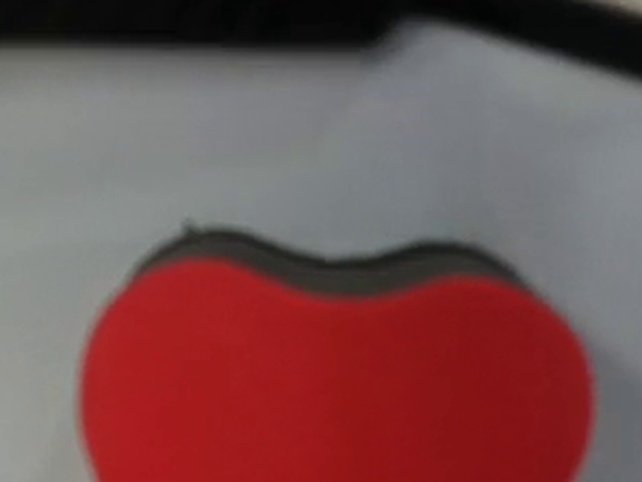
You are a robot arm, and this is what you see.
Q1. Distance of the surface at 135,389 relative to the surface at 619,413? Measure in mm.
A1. 54

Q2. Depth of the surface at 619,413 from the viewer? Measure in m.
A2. 0.111

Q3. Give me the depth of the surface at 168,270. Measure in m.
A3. 0.081

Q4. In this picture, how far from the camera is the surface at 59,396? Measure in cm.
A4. 10.8

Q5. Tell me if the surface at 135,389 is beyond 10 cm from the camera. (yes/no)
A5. No

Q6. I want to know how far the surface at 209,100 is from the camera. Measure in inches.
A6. 3.7

